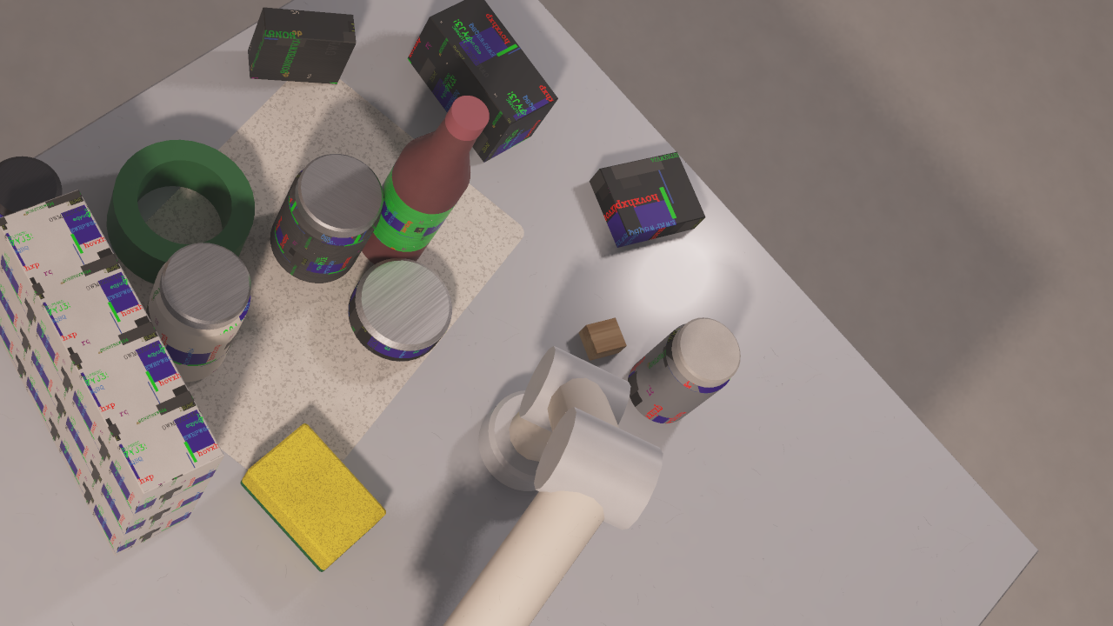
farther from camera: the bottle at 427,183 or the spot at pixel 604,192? spot at pixel 604,192
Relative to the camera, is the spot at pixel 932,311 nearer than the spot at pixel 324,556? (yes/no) No
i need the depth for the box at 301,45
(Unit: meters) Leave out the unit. 1.35
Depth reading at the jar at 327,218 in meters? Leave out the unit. 1.25
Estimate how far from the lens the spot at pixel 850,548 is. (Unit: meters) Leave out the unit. 1.43
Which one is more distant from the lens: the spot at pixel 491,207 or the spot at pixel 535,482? spot at pixel 491,207
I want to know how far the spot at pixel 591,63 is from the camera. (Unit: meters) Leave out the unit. 1.54
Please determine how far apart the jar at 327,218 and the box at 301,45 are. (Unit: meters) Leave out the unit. 0.19
